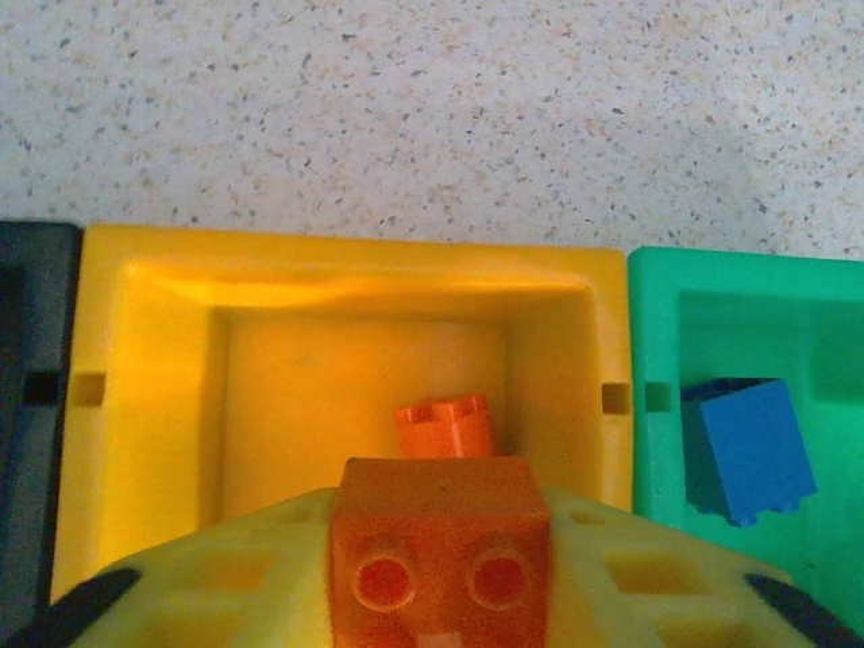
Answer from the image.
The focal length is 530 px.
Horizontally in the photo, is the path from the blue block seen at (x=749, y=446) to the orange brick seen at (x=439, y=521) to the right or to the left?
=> left
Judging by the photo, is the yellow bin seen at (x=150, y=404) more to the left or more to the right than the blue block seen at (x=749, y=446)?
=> left
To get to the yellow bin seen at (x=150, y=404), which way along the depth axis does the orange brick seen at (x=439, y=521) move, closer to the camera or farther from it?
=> farther
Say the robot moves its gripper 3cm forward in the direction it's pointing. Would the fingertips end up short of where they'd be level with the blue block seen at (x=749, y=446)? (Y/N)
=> Y
